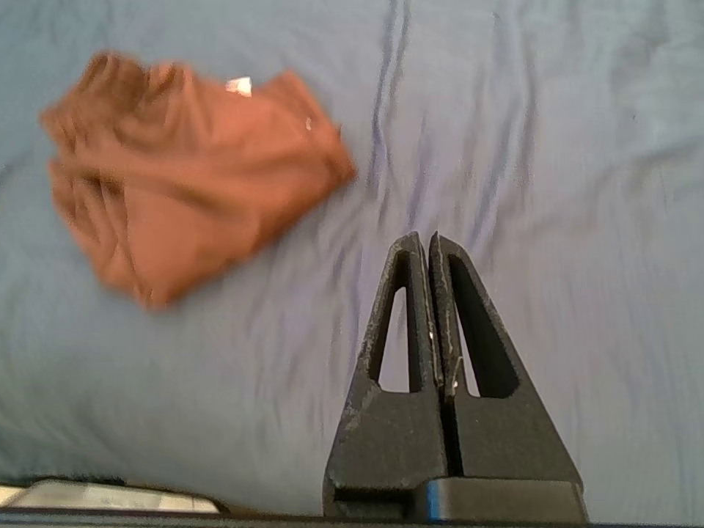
Measured from the camera, the farther of pixel (477,55) and pixel (43,224) is pixel (477,55).
Given pixel (482,249) and pixel (623,433), the farther one from the lens is pixel (482,249).
Pixel (64,55) lies at roughly 60 cm from the camera.
The distance between the lens and pixel (20,419) is 44 cm.
The camera sees pixel (115,27) at a depth of 63 cm.
